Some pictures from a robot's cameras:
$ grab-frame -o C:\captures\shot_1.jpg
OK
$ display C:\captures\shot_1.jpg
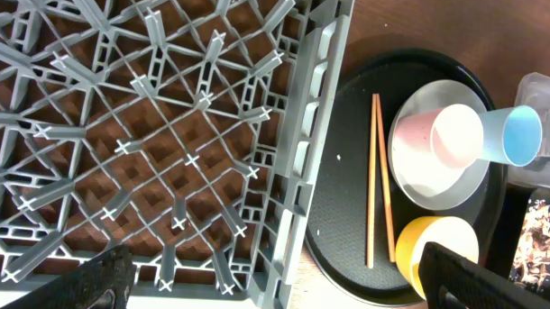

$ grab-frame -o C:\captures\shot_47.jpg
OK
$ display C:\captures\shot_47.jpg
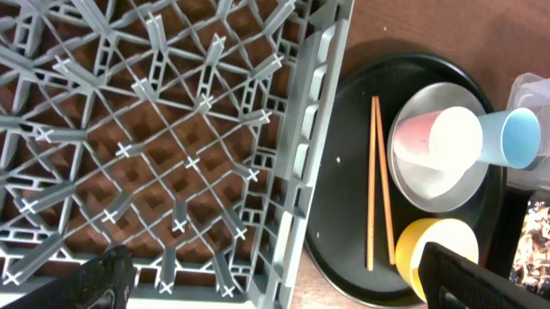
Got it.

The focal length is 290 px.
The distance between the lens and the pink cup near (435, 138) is 35.5 cm.
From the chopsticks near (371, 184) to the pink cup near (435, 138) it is 9.8 cm.
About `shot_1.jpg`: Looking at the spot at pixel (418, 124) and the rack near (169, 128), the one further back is the spot at pixel (418, 124).
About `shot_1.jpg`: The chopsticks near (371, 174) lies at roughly 39.9 cm from the camera.
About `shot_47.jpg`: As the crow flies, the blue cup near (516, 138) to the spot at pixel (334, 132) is 24.1 cm.
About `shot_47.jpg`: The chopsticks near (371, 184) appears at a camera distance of 39.8 cm.
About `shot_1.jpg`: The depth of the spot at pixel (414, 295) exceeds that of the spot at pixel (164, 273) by 12.8 cm.
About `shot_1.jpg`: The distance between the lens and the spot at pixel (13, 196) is 27.1 cm.
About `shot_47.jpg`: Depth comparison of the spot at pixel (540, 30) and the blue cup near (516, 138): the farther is the spot at pixel (540, 30).
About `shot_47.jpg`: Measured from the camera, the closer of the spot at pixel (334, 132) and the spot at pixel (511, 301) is the spot at pixel (511, 301).
